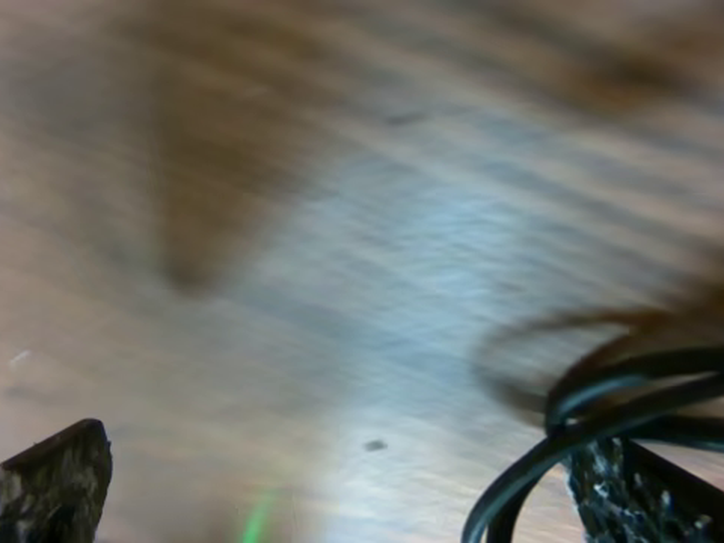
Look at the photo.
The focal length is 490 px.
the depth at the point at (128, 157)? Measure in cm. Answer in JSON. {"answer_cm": 8.2}
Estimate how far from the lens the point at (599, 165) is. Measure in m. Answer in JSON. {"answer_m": 0.065}
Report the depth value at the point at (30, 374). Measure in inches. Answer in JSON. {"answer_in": 6.0}
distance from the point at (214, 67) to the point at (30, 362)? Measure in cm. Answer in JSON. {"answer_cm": 12.7}
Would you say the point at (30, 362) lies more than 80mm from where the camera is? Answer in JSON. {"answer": true}
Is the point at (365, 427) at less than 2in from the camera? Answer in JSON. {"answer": false}
